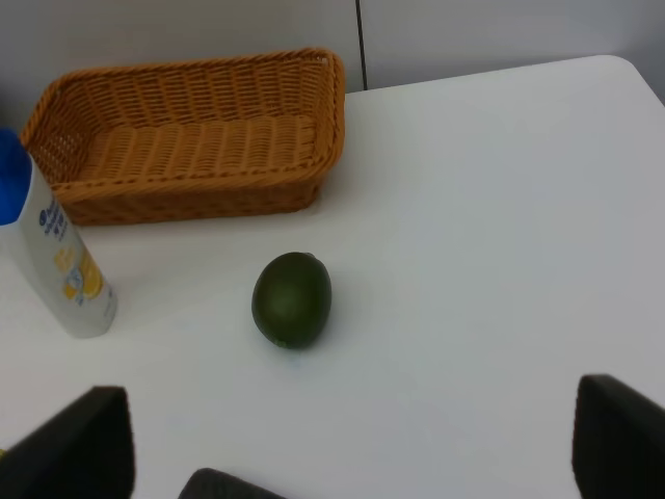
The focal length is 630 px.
> If the arm must grab whichever item is horizontally nearer the right edge of the image, which does it take, the white blue-capped bottle at pixel <57, 260> or the lime at pixel <293, 299>?
The lime.
> Hit the white blue-capped bottle at pixel <57, 260> sideways toward the farthest side edge of the frame. Which way is that, right or left?
Right.
